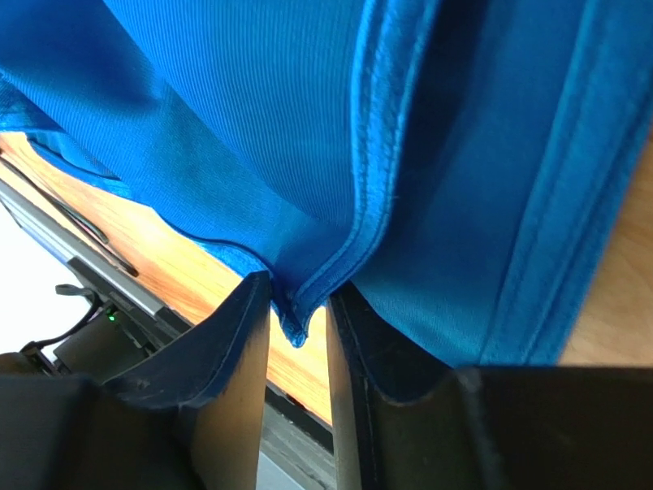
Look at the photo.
Prompt: depth of pixel (213, 165)
Tell me briefly.
Response: Estimated at 5.4 inches.

Prompt: depth of pixel (292, 119)
Tell me briefly.
Response: Estimated at 3.9 inches.

Prompt: depth of pixel (51, 107)
Tell me briefly.
Response: Estimated at 5.3 inches.

Prompt: depth of pixel (272, 78)
Tell me briefly.
Response: Estimated at 3.8 inches.

Prompt: depth of pixel (442, 436)
Tell me briefly.
Response: Estimated at 1.6 inches.

Prompt: depth of pixel (206, 301)
Tell me briefly.
Response: Estimated at 10.7 inches.

Prompt: Estimate depth: pixel (85, 353). Tell me briefly.
Response: That's 15.9 inches.

